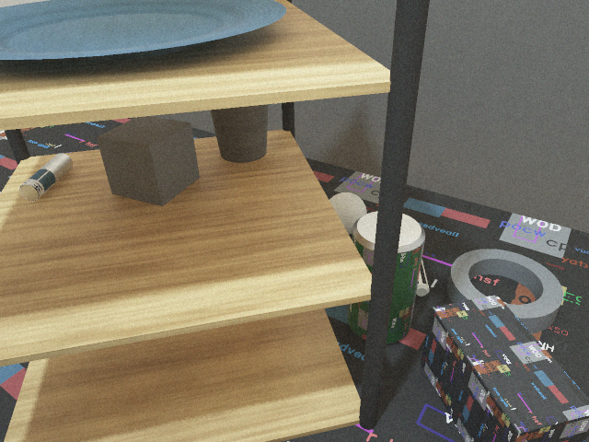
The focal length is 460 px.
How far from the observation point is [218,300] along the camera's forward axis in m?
0.305

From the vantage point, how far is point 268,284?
31.8 cm

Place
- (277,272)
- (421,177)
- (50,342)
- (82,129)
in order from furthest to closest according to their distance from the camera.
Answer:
1. (82,129)
2. (421,177)
3. (277,272)
4. (50,342)

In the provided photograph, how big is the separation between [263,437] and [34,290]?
0.210 metres

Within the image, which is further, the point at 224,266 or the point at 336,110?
the point at 336,110

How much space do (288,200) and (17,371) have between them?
0.311 m

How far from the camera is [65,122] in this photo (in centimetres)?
20.4

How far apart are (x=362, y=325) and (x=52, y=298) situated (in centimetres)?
27.6

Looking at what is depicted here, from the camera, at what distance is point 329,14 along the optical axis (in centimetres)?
82.2

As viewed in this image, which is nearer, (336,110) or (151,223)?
(151,223)

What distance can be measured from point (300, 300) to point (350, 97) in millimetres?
652

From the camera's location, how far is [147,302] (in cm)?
30.5

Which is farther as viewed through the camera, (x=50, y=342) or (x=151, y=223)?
(x=151, y=223)

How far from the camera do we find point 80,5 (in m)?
0.393

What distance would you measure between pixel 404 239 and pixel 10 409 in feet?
1.253

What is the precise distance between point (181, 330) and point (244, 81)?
0.156 metres

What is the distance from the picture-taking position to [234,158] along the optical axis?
47.6 cm

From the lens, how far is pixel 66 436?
1.244ft

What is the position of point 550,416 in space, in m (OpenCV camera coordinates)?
(0.173, 0.132, 0.308)

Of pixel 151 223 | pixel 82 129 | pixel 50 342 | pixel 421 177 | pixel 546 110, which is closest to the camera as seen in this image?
pixel 50 342

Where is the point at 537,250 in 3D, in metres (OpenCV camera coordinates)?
(0.308, 0.038, 0.581)

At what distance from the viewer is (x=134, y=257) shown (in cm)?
34.7

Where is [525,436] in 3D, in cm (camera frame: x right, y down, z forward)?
(15.4, 14.4, 30.4)
